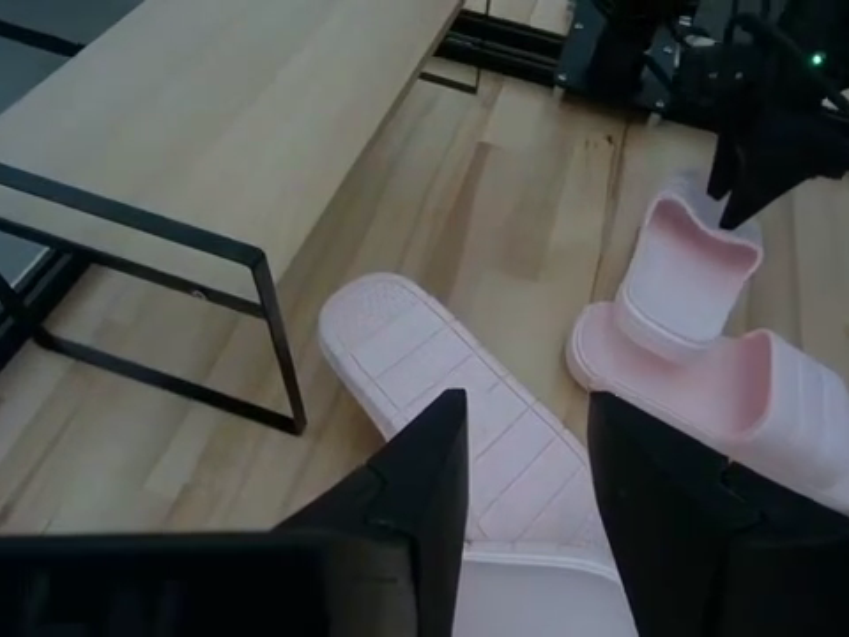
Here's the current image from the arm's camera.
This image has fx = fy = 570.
The strapped slide seen at 754,399 is to the right of the end effector, true?
Yes
How far forward until the jaws are level with the strapped slide seen at 754,399 (millimetres)?
~256 mm
